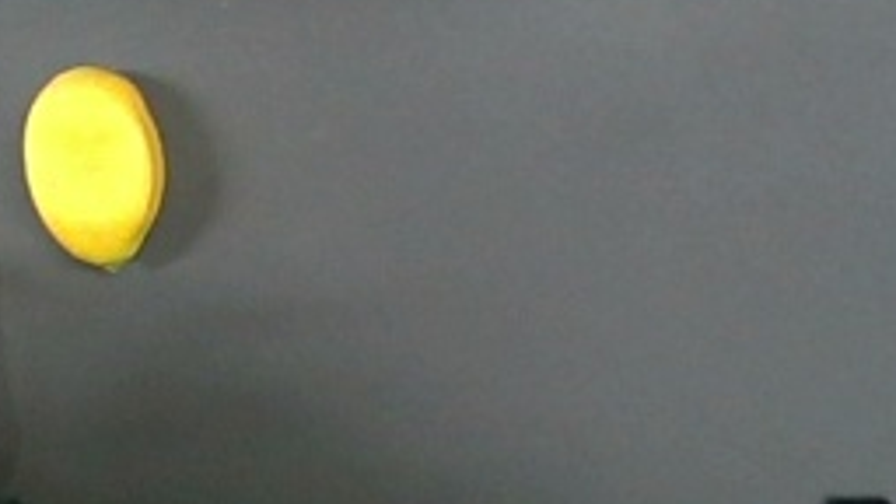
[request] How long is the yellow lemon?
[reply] 8.4 cm
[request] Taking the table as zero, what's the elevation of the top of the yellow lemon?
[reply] 3.8 cm
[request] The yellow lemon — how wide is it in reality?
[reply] 5.7 cm
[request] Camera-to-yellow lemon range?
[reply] 57.1 cm
